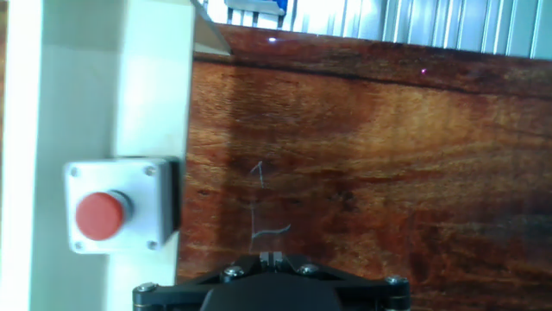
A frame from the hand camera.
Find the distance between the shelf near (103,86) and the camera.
36.0 cm
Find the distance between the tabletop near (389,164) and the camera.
62.8 cm
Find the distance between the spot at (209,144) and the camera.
62.4 cm
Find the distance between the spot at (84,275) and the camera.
37.4 cm
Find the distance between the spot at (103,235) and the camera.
27.4 cm
